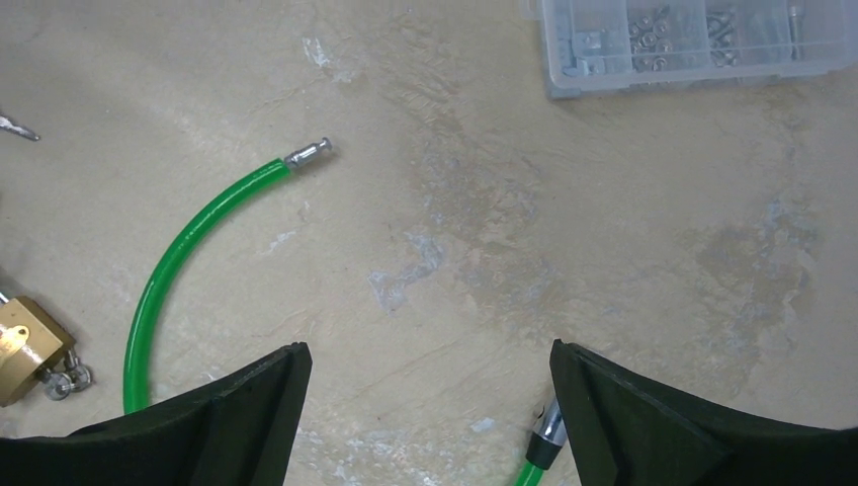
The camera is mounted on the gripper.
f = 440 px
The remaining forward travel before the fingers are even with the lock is 3.3 inches.
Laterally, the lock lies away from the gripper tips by 10.0 inches left.
